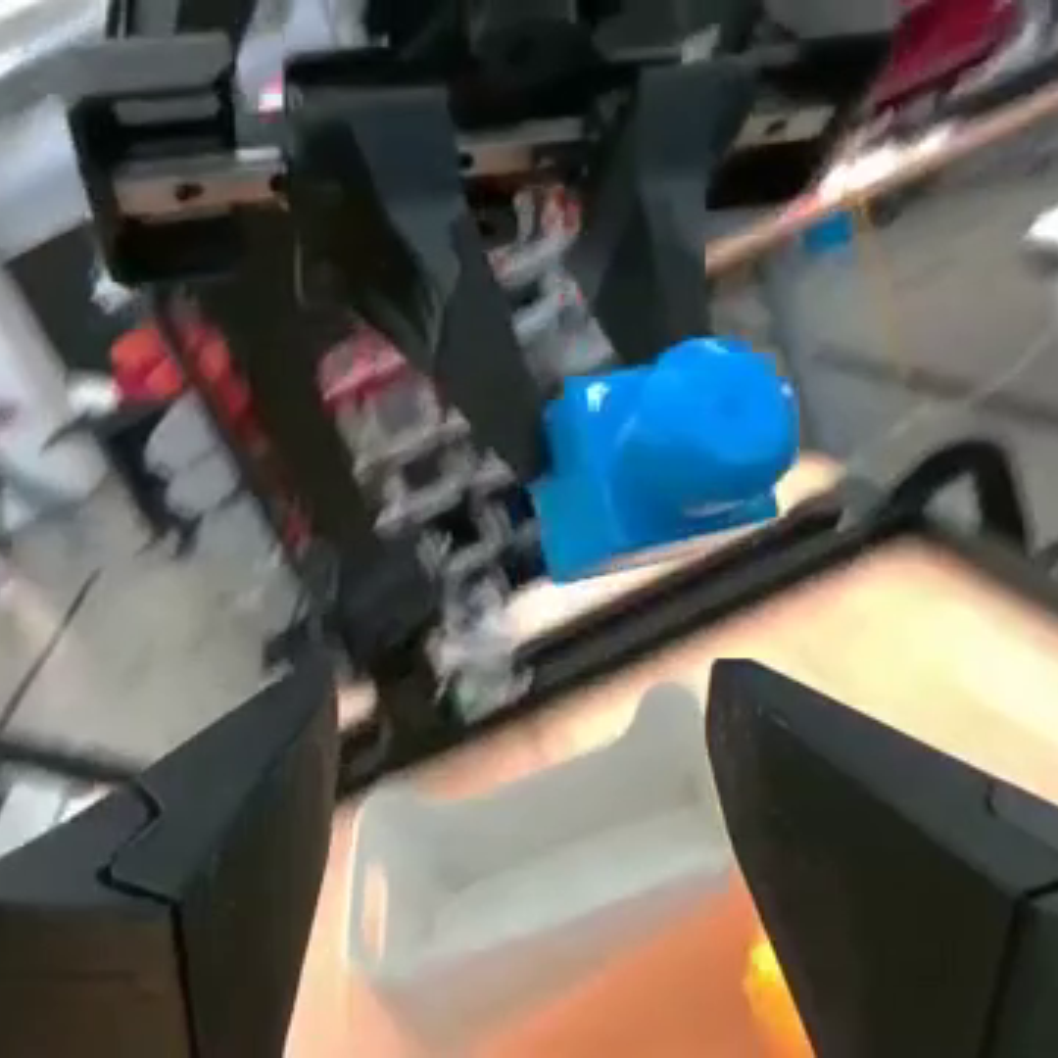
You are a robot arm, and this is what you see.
Estimate the blue brick near (665, 451)'s real width, not how big it looks in the image. Tell me briefly. The blue brick near (665, 451) measures 1.2 in across.
How far does the blue brick near (665, 451) extend at its longest? Tell me briefly. End to end, the blue brick near (665, 451) spans about 2.0 in.
